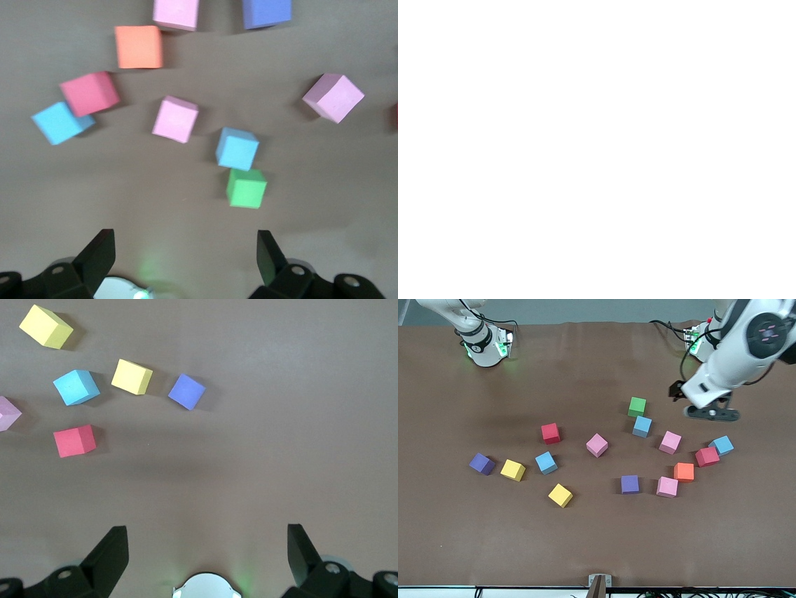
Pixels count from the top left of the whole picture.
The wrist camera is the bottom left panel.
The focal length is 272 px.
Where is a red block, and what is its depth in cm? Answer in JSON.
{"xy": [74, 441], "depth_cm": 61.8}
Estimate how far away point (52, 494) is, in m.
0.704
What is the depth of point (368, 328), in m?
0.626
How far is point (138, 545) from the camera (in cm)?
72.8
